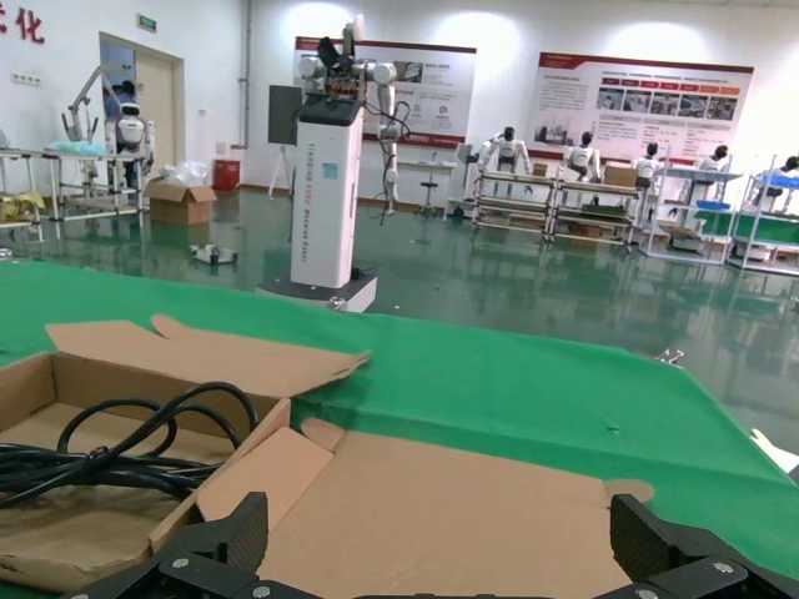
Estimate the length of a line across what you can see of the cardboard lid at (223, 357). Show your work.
Real size ≈ 31.1 cm
Edges: (46, 326), (339, 378)
Apparent size = √((339 - 46)² + (378 - 326)²) = 298 px
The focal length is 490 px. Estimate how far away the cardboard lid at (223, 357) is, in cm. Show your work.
Distance = focal length × real size / apparent size = 490 × 31.1 / 298 = 51.1 cm
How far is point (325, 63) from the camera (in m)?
2.507
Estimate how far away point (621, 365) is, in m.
0.699
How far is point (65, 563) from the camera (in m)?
0.249
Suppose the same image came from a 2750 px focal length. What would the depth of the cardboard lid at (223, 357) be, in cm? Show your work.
Distance = focal length × real size / apparent size = 2750 × 31.1 / 298 = 287.0 cm
